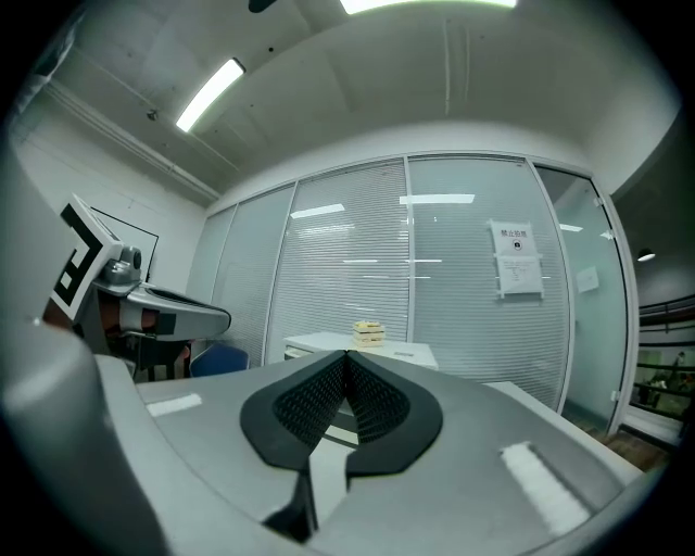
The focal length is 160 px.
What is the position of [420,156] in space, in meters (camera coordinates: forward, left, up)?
(1.097, -0.585, 0.935)

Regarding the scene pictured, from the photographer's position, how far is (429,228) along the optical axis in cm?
96.2

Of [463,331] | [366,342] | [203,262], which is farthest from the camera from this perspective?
[203,262]

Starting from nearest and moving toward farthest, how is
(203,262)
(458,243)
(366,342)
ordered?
(366,342), (458,243), (203,262)

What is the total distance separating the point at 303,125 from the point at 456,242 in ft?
8.177

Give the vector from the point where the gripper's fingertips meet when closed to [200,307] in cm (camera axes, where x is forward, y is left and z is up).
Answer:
(1.9, 13.8, 1.8)

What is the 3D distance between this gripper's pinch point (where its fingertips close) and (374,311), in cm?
89.3

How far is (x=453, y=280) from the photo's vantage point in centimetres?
84.3

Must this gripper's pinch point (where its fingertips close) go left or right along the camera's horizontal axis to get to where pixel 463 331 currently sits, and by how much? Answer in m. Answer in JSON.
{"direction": "right", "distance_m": 0.635}

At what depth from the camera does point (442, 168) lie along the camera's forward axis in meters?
1.021

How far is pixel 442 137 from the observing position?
1.069 m

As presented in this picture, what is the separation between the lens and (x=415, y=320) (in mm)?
869

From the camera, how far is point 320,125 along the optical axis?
67.90 inches

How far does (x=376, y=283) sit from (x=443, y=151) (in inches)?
46.99

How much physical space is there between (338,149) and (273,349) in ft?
6.462

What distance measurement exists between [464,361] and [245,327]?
165.7 centimetres

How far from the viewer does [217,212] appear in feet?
6.971

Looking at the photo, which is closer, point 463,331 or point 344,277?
point 463,331

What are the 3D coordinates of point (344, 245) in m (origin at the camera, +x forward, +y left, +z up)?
(1.150, 0.026, 0.189)

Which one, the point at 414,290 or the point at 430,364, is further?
the point at 414,290

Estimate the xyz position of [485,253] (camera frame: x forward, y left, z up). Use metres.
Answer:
(0.798, -0.815, 0.112)

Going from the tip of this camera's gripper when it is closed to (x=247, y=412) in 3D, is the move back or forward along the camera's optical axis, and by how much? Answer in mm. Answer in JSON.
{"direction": "back", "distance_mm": 62}

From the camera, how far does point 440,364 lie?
2.494 ft

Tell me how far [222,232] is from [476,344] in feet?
9.342

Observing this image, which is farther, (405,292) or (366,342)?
(405,292)

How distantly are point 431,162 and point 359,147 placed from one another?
70.9 cm

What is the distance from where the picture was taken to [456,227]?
35.36 inches
